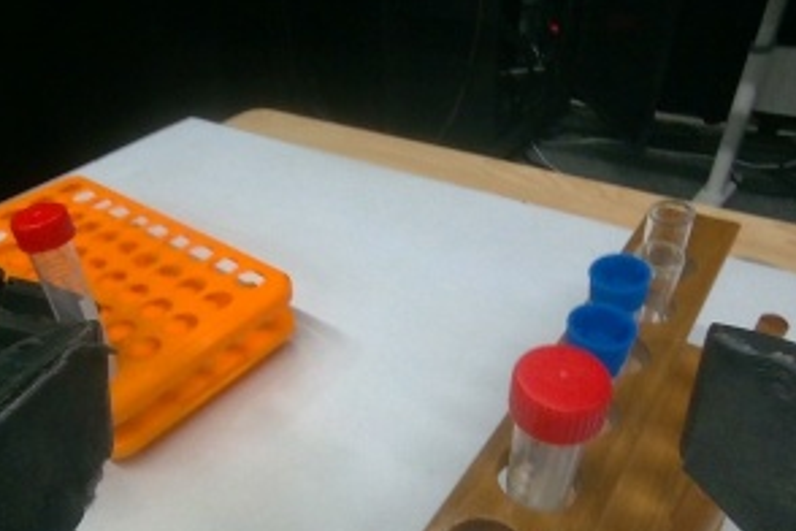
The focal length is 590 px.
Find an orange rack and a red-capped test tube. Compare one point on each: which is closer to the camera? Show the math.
Orange rack: at (193, 302), depth ≈ 30.4 cm
Red-capped test tube: at (561, 380), depth ≈ 12.5 cm
Compare the depths: 12.5 < 30.4
Closer: red-capped test tube
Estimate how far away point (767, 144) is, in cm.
174.0
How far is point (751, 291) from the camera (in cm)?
33.9
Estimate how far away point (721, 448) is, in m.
0.080
